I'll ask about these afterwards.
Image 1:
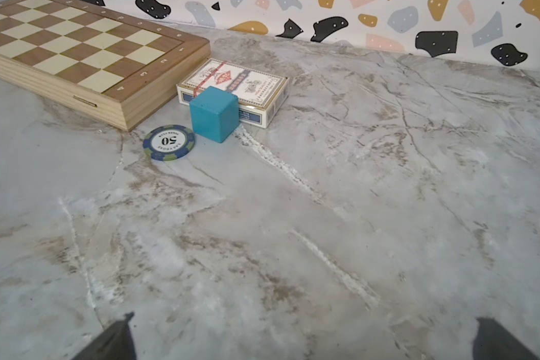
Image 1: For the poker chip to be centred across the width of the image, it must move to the right.
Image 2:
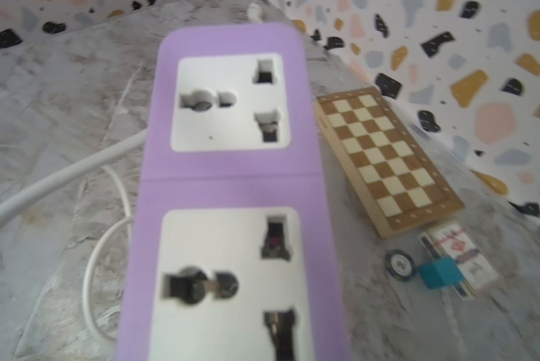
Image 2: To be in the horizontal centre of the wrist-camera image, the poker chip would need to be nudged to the left.
